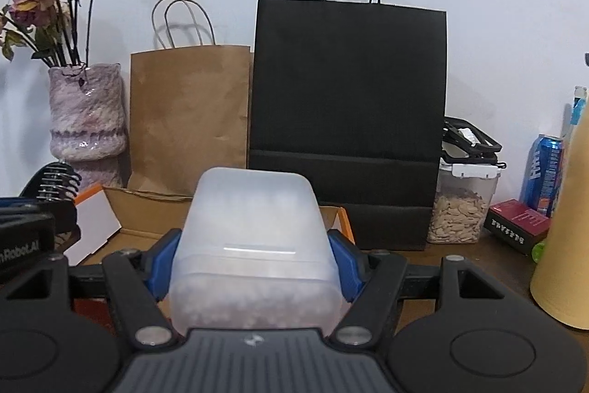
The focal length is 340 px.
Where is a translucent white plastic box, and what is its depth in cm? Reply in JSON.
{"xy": [252, 218], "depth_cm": 12.9}
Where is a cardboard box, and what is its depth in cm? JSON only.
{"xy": [144, 212], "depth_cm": 44.0}
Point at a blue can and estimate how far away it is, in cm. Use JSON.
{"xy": [545, 173], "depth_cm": 43.0}
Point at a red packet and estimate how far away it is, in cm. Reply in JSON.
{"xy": [517, 225], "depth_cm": 39.6}
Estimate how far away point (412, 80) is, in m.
0.385
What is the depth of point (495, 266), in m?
0.360
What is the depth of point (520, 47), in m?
0.440
